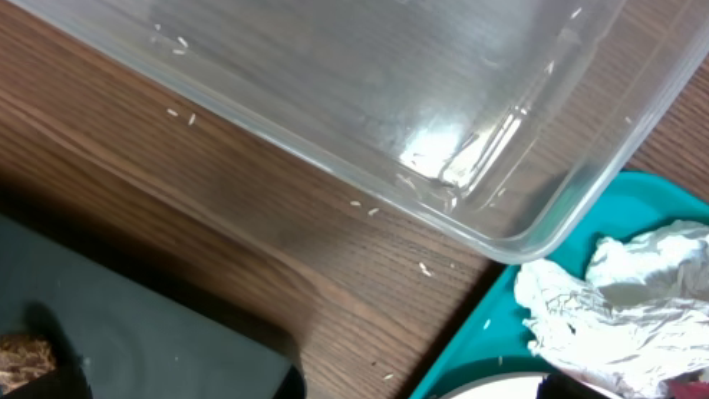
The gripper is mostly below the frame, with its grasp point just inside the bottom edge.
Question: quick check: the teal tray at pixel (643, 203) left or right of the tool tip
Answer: right

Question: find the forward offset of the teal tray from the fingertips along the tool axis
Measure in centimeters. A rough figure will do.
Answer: 17

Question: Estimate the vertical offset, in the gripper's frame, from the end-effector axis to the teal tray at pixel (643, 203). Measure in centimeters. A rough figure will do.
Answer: down: 3

